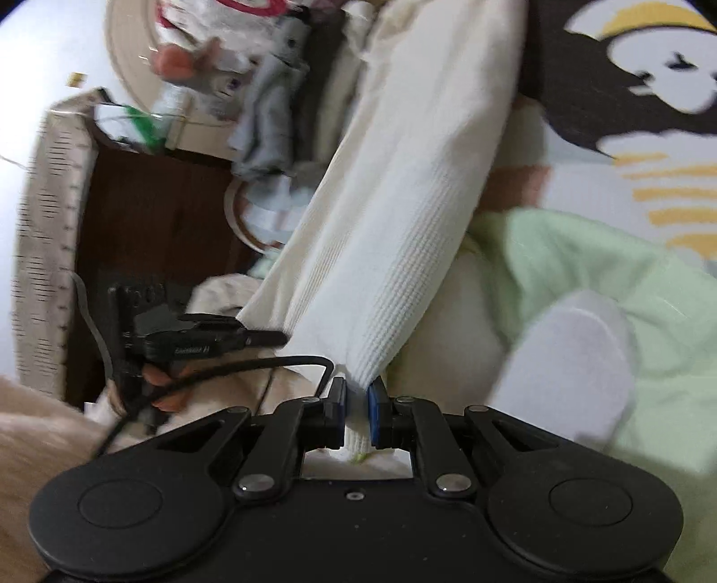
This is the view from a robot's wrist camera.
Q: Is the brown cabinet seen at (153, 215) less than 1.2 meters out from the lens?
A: yes
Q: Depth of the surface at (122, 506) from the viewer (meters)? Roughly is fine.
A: 0.04 meters
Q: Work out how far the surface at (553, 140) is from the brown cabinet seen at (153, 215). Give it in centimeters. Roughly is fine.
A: 97 centimeters
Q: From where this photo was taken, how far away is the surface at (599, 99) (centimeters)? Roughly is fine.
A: 15 centimeters
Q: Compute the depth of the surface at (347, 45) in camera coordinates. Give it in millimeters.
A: 498 millimeters
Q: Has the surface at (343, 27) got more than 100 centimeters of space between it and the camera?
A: no
